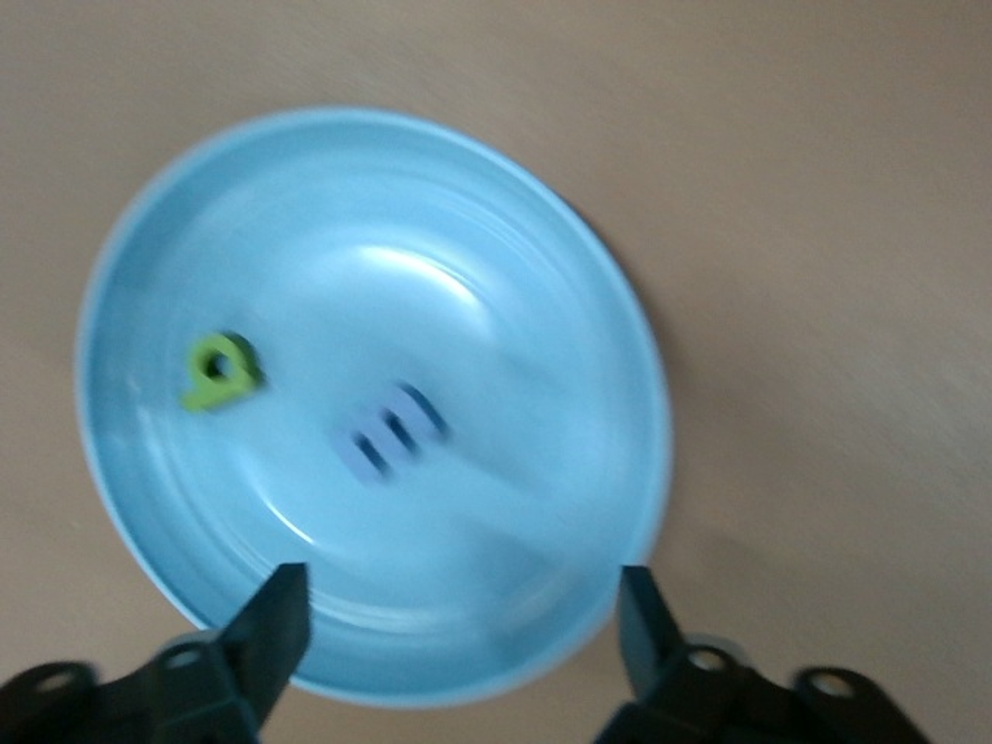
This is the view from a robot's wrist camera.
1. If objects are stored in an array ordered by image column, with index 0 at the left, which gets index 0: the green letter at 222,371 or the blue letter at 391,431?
The green letter.
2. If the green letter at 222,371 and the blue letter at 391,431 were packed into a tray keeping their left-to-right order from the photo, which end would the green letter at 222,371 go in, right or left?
Left.
